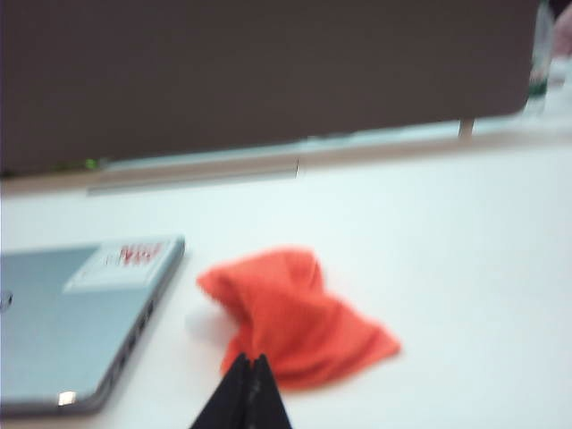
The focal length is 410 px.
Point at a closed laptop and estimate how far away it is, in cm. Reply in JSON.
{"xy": [81, 323], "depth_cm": 35.0}
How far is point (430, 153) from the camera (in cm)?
68.7
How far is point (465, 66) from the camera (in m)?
0.709
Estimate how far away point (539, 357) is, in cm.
28.2
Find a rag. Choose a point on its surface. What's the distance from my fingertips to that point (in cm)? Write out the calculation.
Where the fingertips would meet: pixel (253, 371), depth ≈ 9.6 cm
Rag: pixel (295, 323), depth ≈ 29.1 cm
Forward = object depth - fingertip depth = 29.1 - 9.6 = 19.5 cm
Right of the fingertips ≈ 1.2 cm
Down from the fingertips ≈ 4.1 cm
Straight-line distance = √(forward² + right² + down²) = √(19.5² + 1.2² + 4.1²) = 20.0 cm
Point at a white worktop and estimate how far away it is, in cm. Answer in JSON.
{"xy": [465, 259], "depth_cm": 39.9}
